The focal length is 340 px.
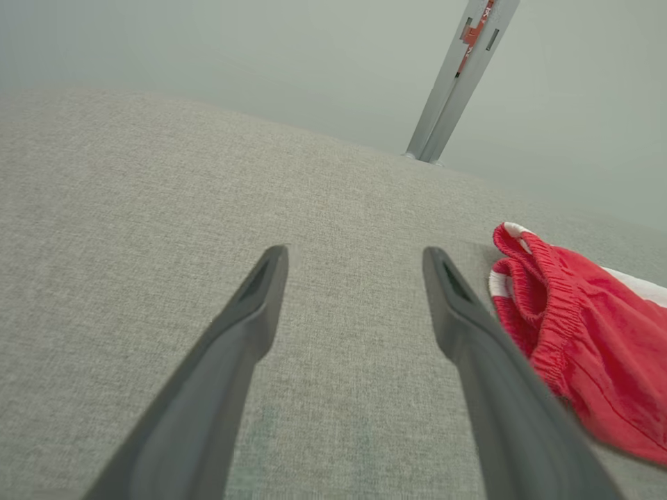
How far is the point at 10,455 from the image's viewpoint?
0.431 feet

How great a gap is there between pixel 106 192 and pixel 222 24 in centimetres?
49.9

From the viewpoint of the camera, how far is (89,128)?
28.7 centimetres

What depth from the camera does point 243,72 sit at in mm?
632

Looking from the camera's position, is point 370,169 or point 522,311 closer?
point 522,311

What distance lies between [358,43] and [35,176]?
1.754 feet

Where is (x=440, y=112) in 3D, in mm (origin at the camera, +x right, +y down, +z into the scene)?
(211, -274, 652)

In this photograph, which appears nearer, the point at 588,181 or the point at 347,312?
the point at 347,312

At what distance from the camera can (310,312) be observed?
203 mm

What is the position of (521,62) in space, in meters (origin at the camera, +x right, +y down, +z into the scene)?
(0.340, -0.339, 0.580)

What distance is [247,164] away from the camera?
0.296 m

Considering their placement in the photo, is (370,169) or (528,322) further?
(370,169)

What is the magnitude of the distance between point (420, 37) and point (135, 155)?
0.522m

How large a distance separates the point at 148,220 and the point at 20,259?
69mm

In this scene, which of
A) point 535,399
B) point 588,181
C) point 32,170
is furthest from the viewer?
point 588,181

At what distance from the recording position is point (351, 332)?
20.1 cm

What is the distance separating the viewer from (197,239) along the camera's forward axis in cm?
22.2

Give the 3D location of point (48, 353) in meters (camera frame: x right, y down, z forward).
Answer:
(-0.133, 0.048, 0.158)

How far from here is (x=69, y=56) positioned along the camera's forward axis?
636mm

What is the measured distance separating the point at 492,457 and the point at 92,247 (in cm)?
22.5

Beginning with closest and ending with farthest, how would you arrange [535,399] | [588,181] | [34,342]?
[535,399] → [34,342] → [588,181]

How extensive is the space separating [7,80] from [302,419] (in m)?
0.949

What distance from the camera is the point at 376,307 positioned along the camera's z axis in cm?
21.6
